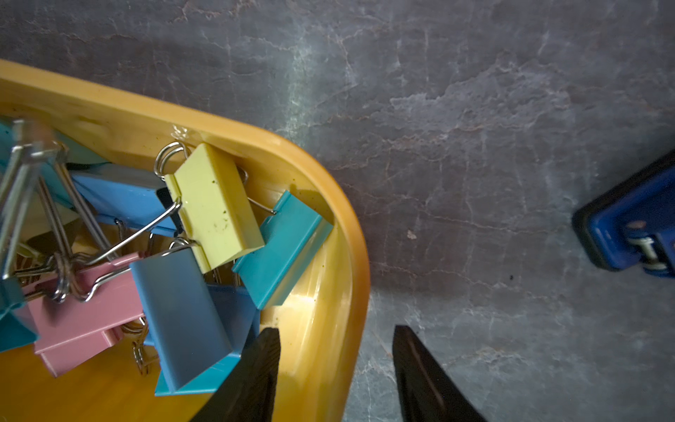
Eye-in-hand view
**Question:** With the camera looking straight north, which compass direction, west or east, leads from the pink clip at pixel 78,327 toward the blue clip at pixel 270,268?
**Answer:** east

**Question:** In the camera's view, which direction should the gripper travel to get farther from the pink clip at pixel 78,327, right or left?
**Answer:** right

